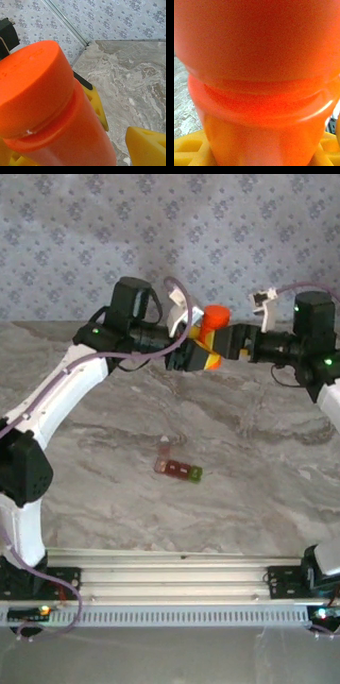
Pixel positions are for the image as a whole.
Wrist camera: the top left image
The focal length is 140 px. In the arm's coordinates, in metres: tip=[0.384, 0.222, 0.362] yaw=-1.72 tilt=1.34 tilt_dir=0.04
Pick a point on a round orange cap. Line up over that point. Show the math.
Round orange cap: pixel (16, 86)
Going straight down, the gripper lands at: (70, 134)
Error right in the picture ≈ 0.023 m (measured parallel to the ground, though from here the point appears left of the landing spot)
Error up in the picture ≈ -0.012 m (measured parallel to the ground, though from here the point appears above the landing spot)
Picture right, in the arm's axes = (cos(yaw), sin(yaw)) = (cos(-1.72), sin(-1.72)) = (-0.149, -0.989)
Picture up, in the arm's axes = (-sin(yaw), cos(yaw)) = (0.989, -0.149)
Move = error right × picture right + error up × picture up = 0.023 × (-0.149, -0.989) + (-0.012) × (0.989, -0.149) = (-0.015, -0.021) m
Target = tip + move = (0.384, 0.222) + (-0.015, -0.021) = (0.369, 0.201) m
Distance to move = √((-0.015)² + (-0.021)²) = 0.026 m
Lined up before the move (within 0.02 m)? 0.026 ≥ 0.02, so no
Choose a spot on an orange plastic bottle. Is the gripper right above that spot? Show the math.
Orange plastic bottle: pixel (71, 138)
Going straight down, the gripper lands at: (70, 134)
Error right in the picture ≈ 0.022 m
Error up in the picture ≈ -0.018 m
Picture right, in the arm's axes = (cos(yaw), sin(yaw)) = (cos(-1.72), sin(-1.72)) = (-0.149, -0.989)
Picture up, in the arm's axes = (-sin(yaw), cos(yaw)) = (0.989, -0.149)
Move = error right × picture right + error up × picture up = 0.022 × (-0.149, -0.989) + (-0.018) × (0.989, -0.149) = (-0.021, -0.019) m
Target = tip + move = (0.384, 0.222) + (-0.021, -0.019) = (0.363, 0.203) m
Distance to move = √((-0.021)² + (-0.019)²) = 0.028 m
Lined up (within 0.02 m)? 0.028 ≥ 0.02, so no
